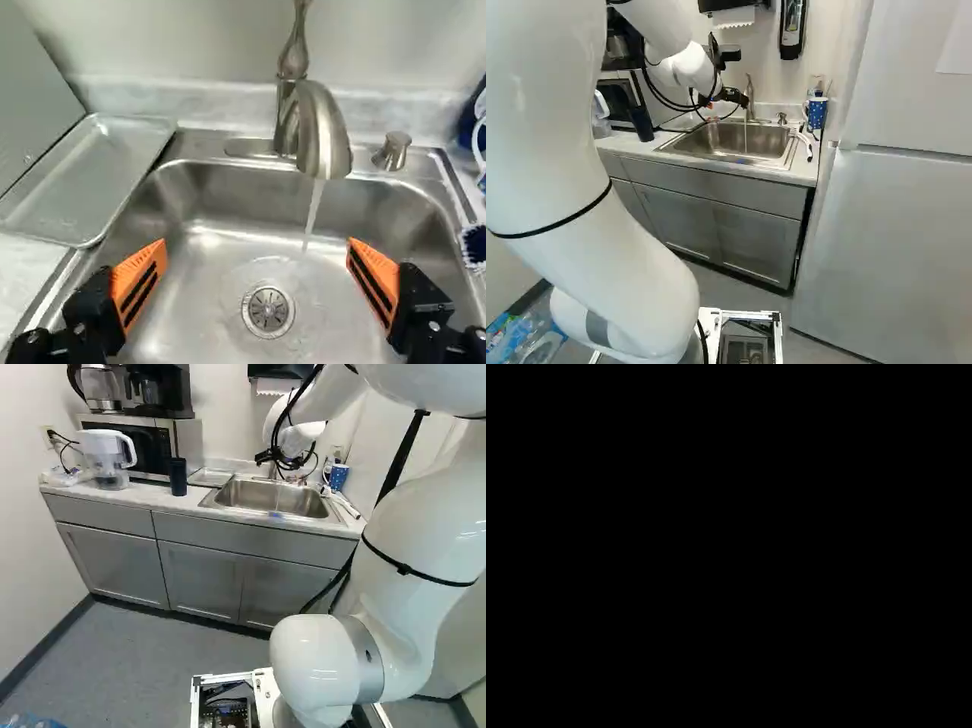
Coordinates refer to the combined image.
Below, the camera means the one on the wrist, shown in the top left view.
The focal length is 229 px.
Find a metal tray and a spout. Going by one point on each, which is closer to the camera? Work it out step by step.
Metal tray: pixel (84, 183), depth: about 44.3 cm
Spout: pixel (323, 139), depth: about 20.6 cm
Depths: 20.6 < 44.3
Closer: spout
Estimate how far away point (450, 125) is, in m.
0.441
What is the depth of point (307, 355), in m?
0.439
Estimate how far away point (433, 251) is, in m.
0.380
